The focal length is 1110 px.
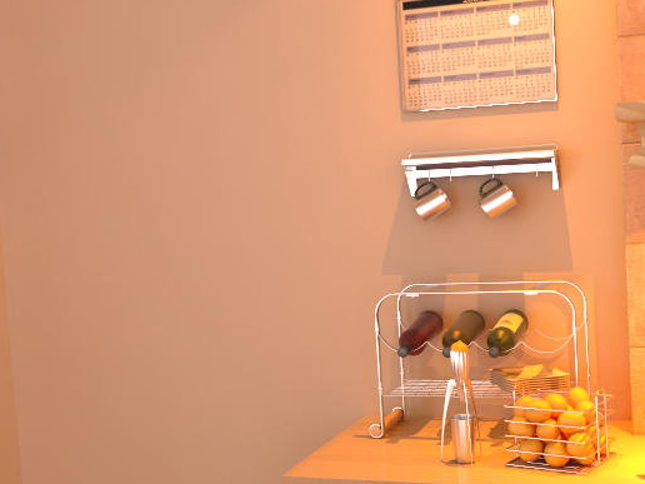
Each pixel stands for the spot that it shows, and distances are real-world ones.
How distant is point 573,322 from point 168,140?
52.6 inches

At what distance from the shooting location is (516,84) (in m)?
2.92

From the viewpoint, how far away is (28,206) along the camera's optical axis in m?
3.50

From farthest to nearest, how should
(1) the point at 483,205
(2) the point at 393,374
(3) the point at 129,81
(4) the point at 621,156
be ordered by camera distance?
(3) the point at 129,81 → (2) the point at 393,374 → (1) the point at 483,205 → (4) the point at 621,156

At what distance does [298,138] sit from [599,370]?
3.44 ft

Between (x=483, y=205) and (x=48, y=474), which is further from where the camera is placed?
(x=48, y=474)

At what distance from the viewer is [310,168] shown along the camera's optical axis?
3.15 m

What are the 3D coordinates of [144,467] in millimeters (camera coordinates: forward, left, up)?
(3431, 553, -698)

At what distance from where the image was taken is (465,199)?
3.00m

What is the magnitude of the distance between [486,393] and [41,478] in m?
1.50

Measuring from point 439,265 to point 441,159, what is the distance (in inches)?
11.8

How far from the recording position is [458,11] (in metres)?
2.96

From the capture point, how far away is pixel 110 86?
11.0ft

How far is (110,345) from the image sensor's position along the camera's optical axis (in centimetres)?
344

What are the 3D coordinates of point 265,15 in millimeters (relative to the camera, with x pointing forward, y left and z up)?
(3160, 162, 643)

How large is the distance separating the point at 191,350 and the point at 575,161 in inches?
49.7

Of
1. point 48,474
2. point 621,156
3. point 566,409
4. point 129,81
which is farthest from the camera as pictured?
point 48,474

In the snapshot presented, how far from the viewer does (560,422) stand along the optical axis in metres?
2.48

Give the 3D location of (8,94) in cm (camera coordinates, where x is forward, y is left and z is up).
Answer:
(349, 99, 46)

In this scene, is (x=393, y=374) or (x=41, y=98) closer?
(x=393, y=374)

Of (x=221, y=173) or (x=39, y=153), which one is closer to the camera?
(x=221, y=173)

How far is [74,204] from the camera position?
3.44 meters

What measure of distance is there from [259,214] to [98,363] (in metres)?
0.73
